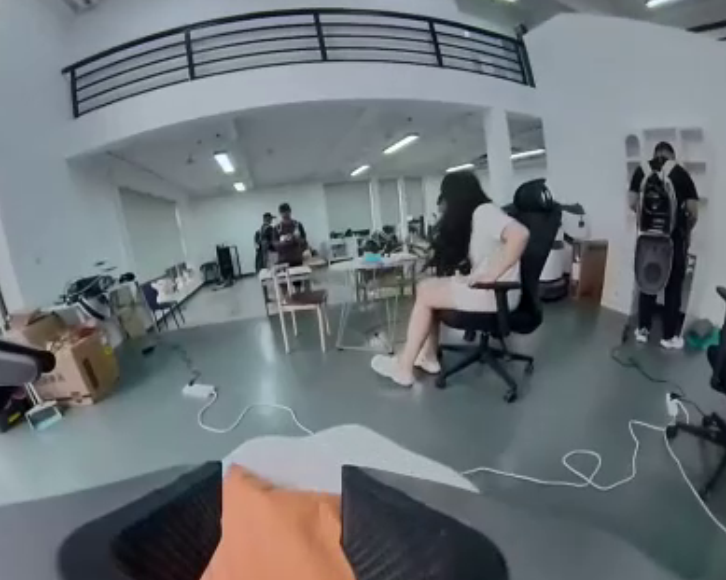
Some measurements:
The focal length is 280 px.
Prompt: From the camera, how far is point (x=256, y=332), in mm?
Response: 2785 millimetres

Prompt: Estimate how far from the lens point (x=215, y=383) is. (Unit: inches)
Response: 69.4 inches

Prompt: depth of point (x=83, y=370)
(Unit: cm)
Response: 129.5 centimetres

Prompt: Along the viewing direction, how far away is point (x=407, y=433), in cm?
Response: 129.5 centimetres

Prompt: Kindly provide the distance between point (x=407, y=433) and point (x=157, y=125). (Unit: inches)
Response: 145.5 inches

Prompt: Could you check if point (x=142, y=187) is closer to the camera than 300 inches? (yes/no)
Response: yes

